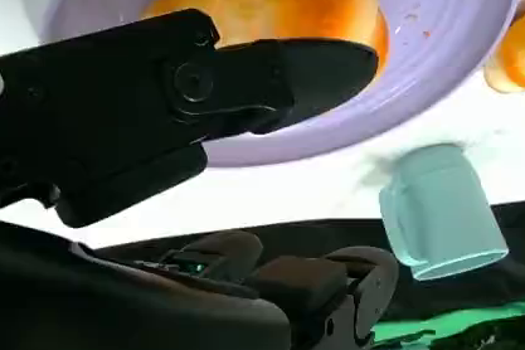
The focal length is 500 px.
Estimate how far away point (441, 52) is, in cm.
25.1
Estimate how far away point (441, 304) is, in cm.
84.6
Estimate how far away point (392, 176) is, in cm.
44.6
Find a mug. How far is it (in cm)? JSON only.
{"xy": [441, 225], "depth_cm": 37.7}
